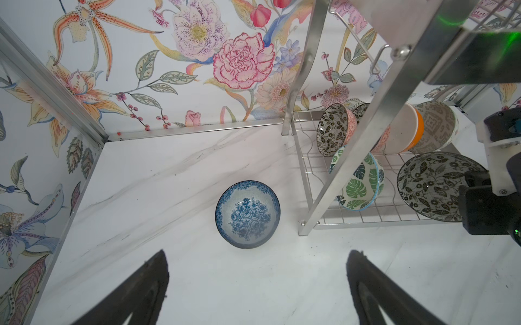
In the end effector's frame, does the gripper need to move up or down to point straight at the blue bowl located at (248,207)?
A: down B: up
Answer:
A
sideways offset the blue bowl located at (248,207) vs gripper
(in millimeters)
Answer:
Left 19 millimeters
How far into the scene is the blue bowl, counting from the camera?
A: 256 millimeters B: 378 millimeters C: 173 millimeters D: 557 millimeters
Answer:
B
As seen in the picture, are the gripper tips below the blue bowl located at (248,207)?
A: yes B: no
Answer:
A
